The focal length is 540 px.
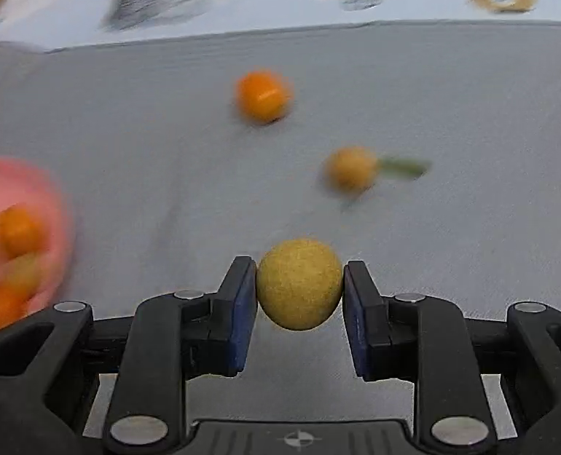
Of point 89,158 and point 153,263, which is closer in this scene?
point 153,263

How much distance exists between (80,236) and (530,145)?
0.309m

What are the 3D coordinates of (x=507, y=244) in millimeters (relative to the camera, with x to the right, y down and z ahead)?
(128, 13, 291)

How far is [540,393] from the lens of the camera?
0.072m

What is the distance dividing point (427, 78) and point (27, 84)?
37.7 centimetres

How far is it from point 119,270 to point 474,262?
21.1cm

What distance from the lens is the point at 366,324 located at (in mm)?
104

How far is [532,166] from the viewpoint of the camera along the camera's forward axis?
0.323 meters

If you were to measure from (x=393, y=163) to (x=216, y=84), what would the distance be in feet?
0.566

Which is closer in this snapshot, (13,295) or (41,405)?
(41,405)

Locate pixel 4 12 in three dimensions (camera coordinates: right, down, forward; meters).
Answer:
(-0.359, -0.262, 0.596)

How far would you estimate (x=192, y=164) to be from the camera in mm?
383

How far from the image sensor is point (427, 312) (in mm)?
96

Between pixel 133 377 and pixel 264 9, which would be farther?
pixel 264 9

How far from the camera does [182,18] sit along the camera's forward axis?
0.515 metres

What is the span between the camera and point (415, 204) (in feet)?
1.060

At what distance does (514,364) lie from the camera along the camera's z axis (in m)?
0.088

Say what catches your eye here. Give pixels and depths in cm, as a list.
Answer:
- round yellow fruit (299, 282): 13.5 cm
